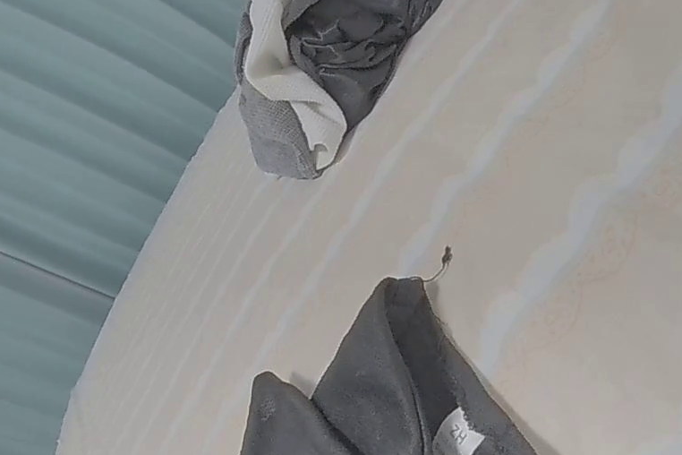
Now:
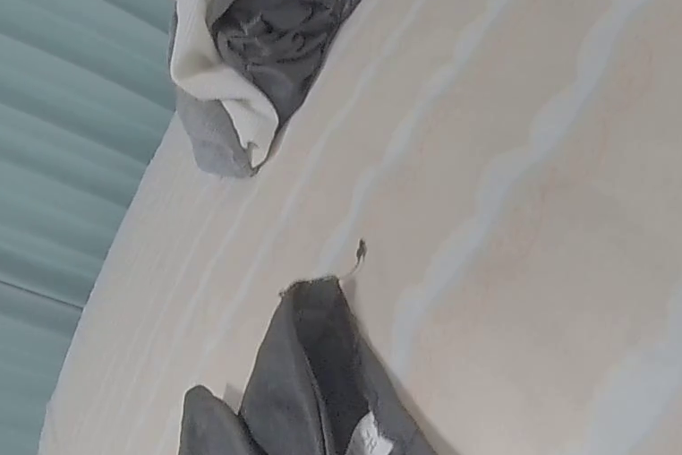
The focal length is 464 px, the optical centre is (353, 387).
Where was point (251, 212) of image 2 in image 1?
[316, 212]
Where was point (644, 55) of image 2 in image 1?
out of view
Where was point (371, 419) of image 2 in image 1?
[461, 412]
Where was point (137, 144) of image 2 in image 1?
[175, 139]
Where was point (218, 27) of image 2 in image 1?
[293, 31]
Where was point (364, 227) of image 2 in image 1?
[449, 234]
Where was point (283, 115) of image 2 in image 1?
[351, 121]
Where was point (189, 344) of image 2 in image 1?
[246, 334]
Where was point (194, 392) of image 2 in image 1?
[263, 378]
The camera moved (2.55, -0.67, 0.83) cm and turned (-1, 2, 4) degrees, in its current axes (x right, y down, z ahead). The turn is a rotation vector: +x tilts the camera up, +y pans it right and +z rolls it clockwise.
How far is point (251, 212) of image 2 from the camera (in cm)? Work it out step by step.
In image 1: (316, 212)
Lens distortion: too large to triangulate
Estimated depth ≈ 31.2 cm
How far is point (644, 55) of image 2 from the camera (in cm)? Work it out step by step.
In image 1: out of view, so can't triangulate
Estimated depth ≈ 10.4 cm
